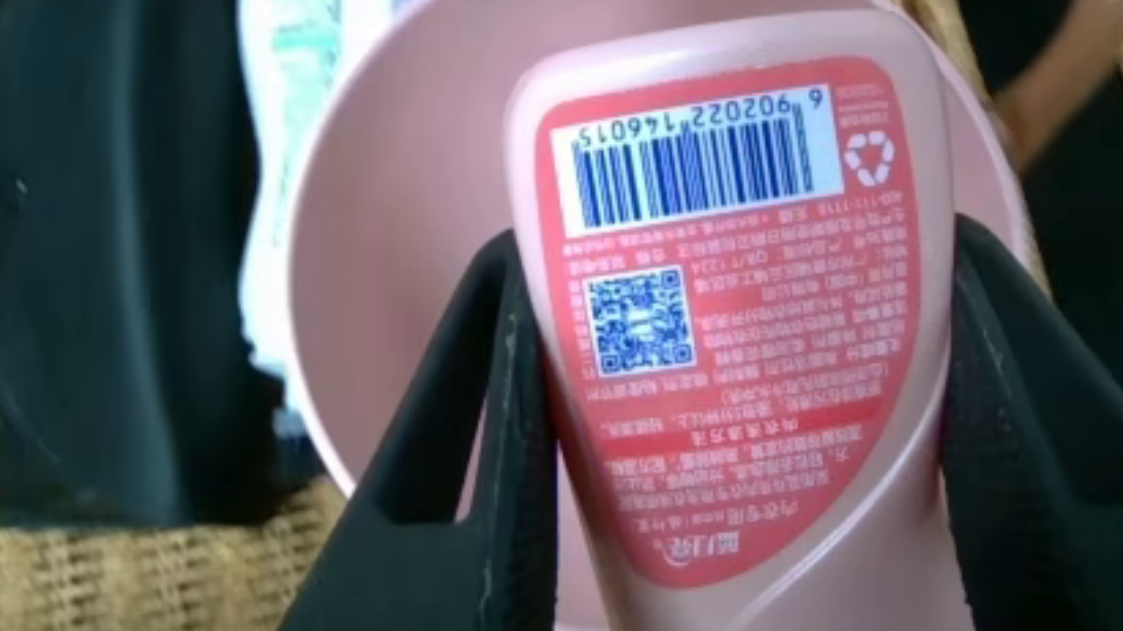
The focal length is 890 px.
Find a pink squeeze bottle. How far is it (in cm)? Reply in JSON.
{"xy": [733, 203], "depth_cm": 9.7}
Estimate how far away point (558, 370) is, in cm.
10.1
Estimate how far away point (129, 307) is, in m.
0.206
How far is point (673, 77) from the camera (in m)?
0.097
